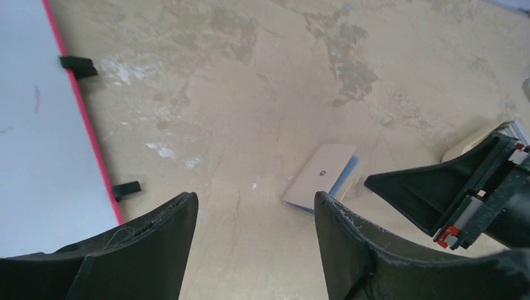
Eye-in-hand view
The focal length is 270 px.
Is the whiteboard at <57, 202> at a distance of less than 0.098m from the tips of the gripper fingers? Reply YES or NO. NO
